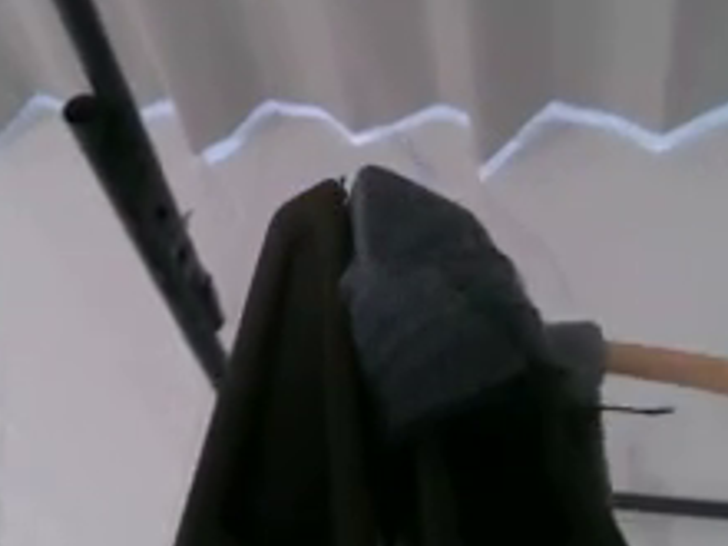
Distance from camera to the spot at pixel (44, 170): does it exceed 2.5 meters?
Answer:
no
how far away is the spot at pixel (74, 21) from the camera in this shot
Answer in m.
Answer:
The depth is 0.59 meters.
distance from camera to the spot at pixel (610, 104)? Answer in m.
Answer:
Around 1.49 meters.
From the camera, how far is the spot at pixel (630, 51)? Answer in m.
Answer:
Close to 1.39 meters.
